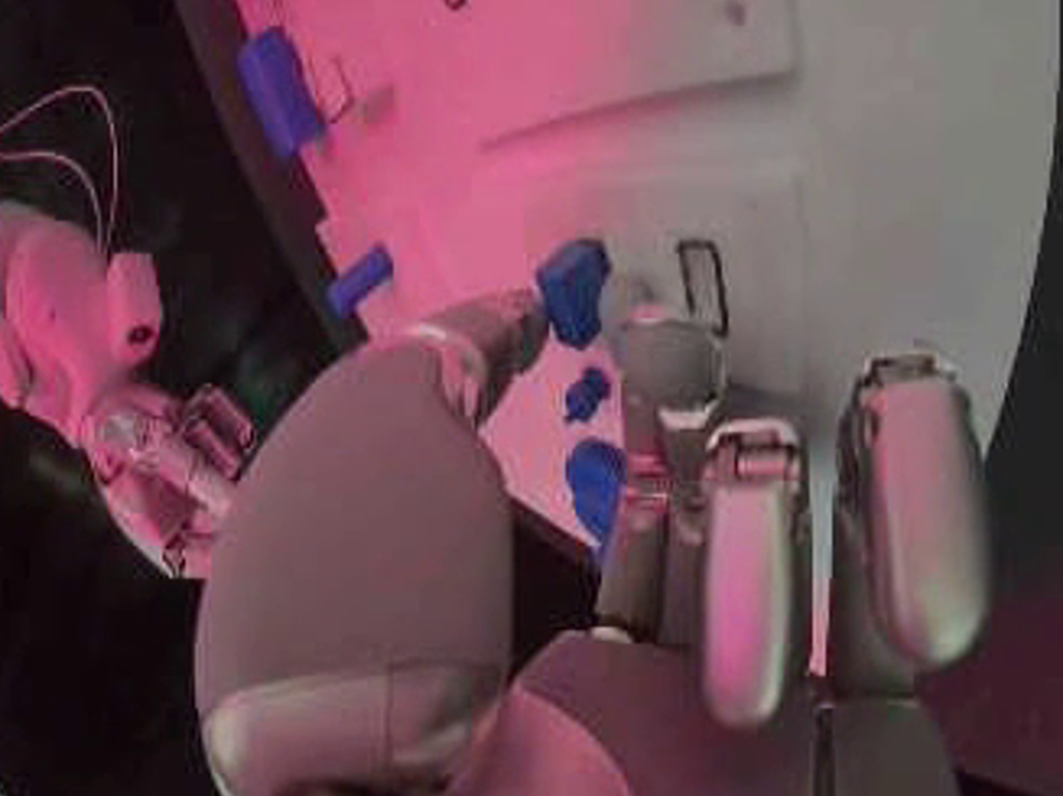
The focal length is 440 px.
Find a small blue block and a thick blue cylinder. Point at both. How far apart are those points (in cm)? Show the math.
Small blue block: pixel (573, 290), depth: about 12.4 cm
Thick blue cylinder: pixel (277, 92), depth: about 18.8 cm
Gap across the image: about 19.7 cm
Depth gap = 18.8 - 12.4 = 6.4 cm
Distance = sqrt(gap across the image^2 + depth gap^2) = sqrt(19.7^2 + 6.4^2) = 20.7 cm
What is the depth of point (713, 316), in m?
0.119
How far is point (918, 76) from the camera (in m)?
0.062
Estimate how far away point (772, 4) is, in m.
0.069
